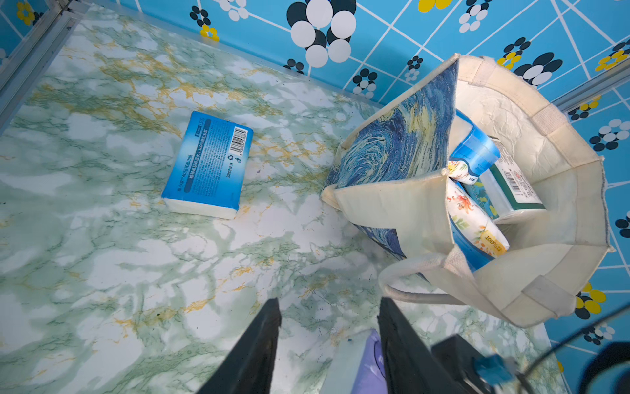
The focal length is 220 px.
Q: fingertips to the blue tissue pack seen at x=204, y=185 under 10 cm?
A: No.
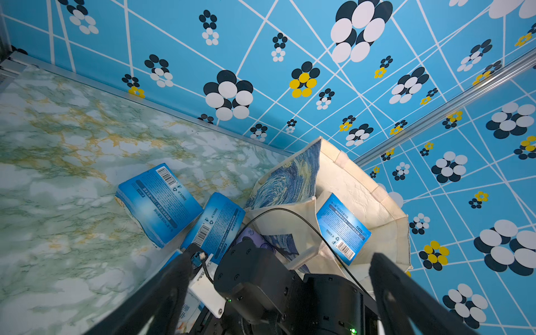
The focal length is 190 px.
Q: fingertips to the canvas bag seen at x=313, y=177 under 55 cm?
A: Yes.
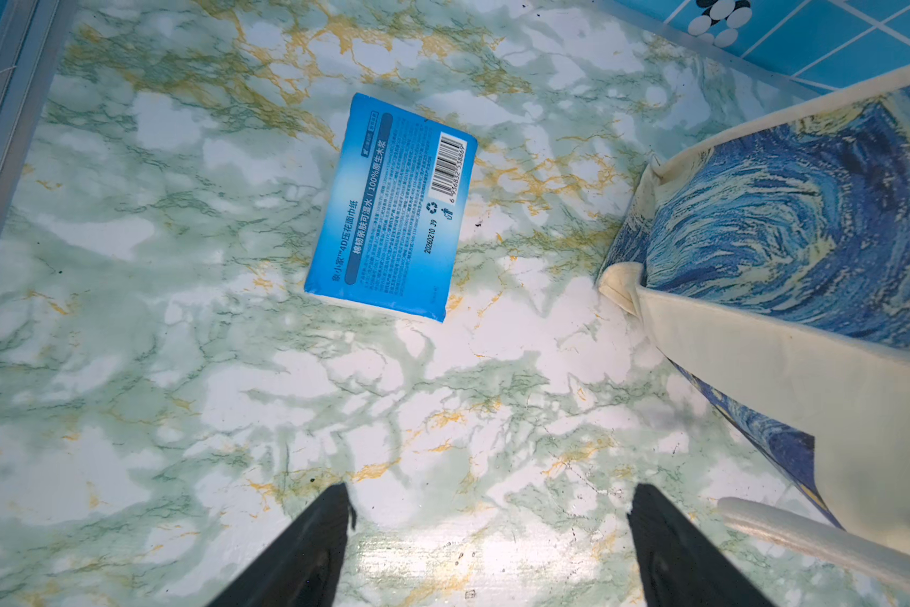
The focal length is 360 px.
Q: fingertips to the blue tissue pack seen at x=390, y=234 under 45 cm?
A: Yes.
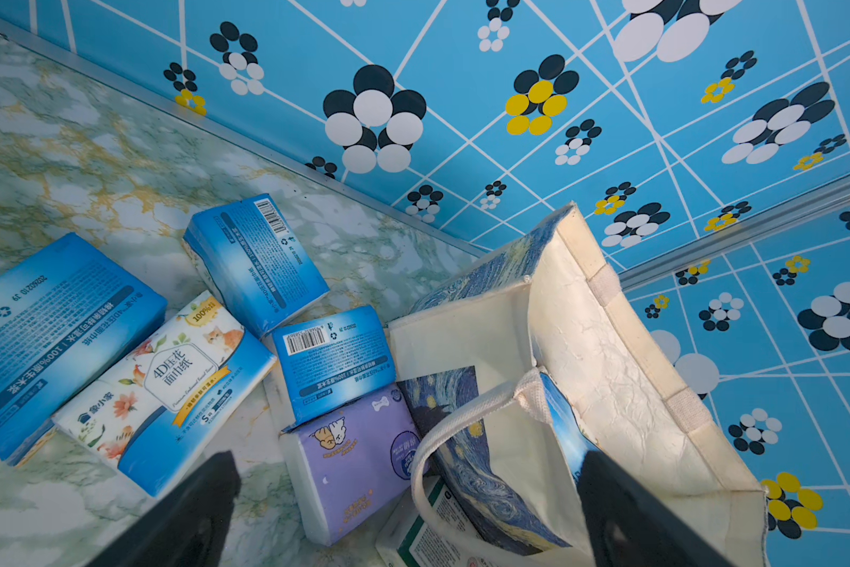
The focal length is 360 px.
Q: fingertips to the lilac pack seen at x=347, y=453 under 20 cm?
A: No.
